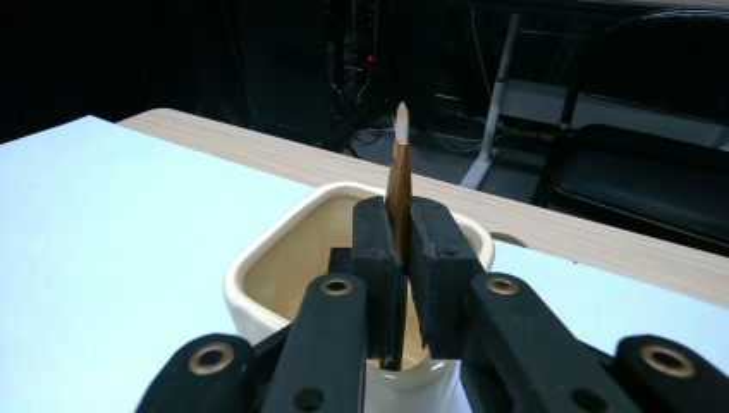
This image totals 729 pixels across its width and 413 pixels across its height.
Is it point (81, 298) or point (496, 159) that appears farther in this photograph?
point (496, 159)

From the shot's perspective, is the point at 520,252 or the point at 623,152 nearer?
the point at 520,252

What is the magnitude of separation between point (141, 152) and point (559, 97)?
1399 millimetres

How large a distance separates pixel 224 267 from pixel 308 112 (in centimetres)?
140.4

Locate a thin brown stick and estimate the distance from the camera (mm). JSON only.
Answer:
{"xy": [399, 172], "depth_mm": 97}

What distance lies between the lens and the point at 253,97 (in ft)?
5.212

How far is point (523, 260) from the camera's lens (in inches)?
11.26

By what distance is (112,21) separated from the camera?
1198mm

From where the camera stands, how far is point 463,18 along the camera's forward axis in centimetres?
165.2

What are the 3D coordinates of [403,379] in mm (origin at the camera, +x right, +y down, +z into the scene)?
(9, 38, 82)

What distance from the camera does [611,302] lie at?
10.02 inches

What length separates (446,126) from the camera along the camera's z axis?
2005 mm

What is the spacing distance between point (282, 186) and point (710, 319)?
1.131 ft

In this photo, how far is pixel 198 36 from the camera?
4.205ft

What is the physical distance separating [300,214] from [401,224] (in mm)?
66

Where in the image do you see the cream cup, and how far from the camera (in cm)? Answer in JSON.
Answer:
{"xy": [284, 258], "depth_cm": 15.5}

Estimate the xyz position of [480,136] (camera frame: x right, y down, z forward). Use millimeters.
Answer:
(599, -352, 1909)

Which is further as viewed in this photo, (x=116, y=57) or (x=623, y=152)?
(x=116, y=57)

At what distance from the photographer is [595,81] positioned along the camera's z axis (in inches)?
27.34
